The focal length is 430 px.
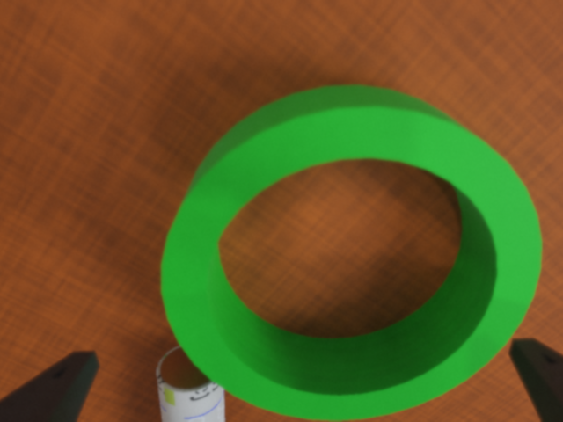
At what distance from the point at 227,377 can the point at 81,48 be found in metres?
0.096

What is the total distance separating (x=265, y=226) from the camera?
0.131 metres

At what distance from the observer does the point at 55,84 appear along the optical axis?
0.112 metres

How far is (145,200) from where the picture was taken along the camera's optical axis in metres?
0.127

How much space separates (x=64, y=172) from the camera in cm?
12.3

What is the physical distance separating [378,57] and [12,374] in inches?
6.34

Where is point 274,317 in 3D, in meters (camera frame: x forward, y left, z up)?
(0.147, 0.002, -0.036)

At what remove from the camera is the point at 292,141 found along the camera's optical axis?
94 millimetres

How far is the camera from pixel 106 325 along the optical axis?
0.148 metres

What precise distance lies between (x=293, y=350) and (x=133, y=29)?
105mm

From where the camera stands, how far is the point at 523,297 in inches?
4.51

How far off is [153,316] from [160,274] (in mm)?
18

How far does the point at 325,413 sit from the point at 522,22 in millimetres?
123

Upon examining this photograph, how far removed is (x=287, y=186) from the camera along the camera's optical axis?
125 millimetres

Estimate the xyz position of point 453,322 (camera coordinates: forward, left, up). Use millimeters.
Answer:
(129, -52, -34)

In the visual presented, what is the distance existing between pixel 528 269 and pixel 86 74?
12.3 cm

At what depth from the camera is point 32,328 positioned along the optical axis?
5.82 inches

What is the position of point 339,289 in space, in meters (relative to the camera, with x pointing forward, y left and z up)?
(0.142, -0.019, -0.026)
